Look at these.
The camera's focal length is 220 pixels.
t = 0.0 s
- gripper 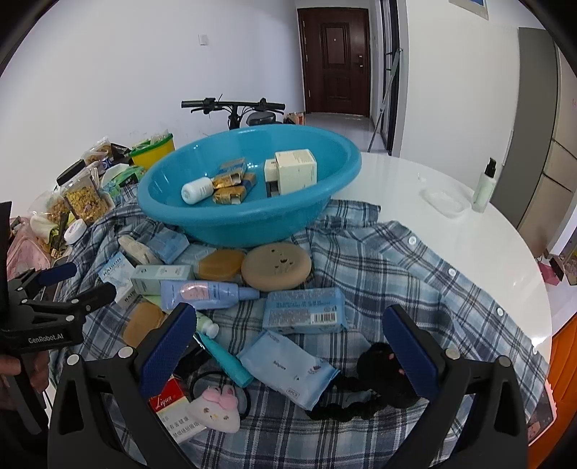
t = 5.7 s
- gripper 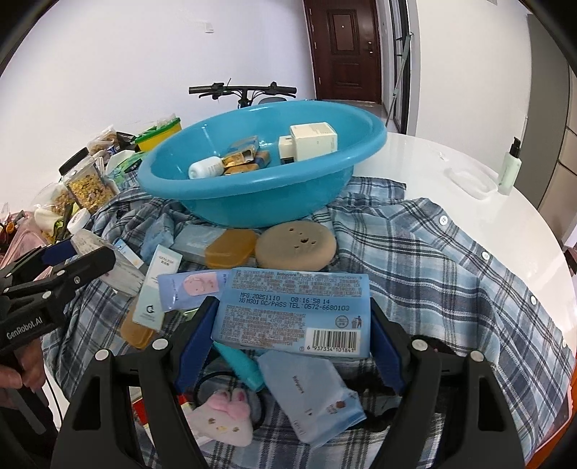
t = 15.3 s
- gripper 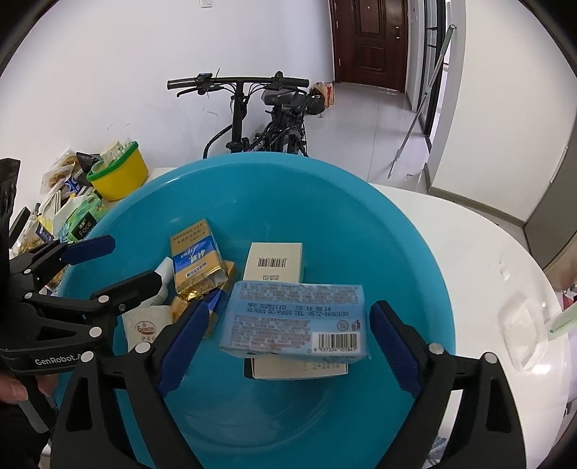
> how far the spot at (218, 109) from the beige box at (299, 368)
About 50.2in
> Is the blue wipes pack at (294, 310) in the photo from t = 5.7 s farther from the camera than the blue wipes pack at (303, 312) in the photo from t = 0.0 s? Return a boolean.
False
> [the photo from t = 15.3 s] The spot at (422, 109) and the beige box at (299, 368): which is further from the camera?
The spot at (422, 109)
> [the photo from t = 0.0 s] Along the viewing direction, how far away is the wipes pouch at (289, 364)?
About 6.4in
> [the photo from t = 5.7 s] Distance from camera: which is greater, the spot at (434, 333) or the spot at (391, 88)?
The spot at (391, 88)
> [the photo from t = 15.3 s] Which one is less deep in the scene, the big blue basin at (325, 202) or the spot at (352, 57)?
The big blue basin at (325, 202)
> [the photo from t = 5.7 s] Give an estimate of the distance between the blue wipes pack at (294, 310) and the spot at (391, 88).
About 136.6in
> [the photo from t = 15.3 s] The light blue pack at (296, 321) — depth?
About 4.1in
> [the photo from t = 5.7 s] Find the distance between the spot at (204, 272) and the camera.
About 7.6in
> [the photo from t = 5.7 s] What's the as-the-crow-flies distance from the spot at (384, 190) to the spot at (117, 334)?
About 15.9in
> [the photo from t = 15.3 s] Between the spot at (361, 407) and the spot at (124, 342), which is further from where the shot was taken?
The spot at (124, 342)
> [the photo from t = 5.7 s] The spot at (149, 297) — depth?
About 6.5in
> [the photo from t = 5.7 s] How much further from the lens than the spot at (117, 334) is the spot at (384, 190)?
About 4.4in
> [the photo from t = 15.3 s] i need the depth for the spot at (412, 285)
About 4.9in
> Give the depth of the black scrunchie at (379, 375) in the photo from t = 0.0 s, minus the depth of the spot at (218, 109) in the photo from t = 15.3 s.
-35.1in
